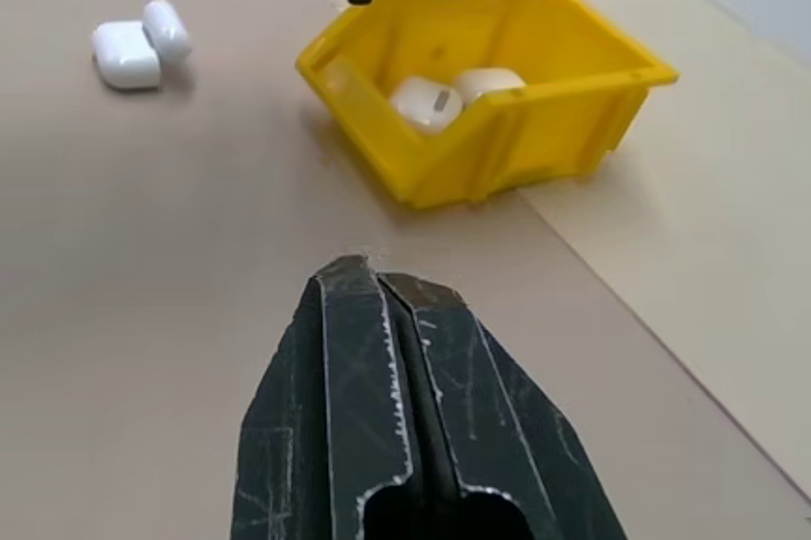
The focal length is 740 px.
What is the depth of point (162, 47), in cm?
39.9
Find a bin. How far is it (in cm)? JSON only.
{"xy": [519, 135], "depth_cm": 35.9}
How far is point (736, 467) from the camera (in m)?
0.31
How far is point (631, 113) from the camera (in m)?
0.39
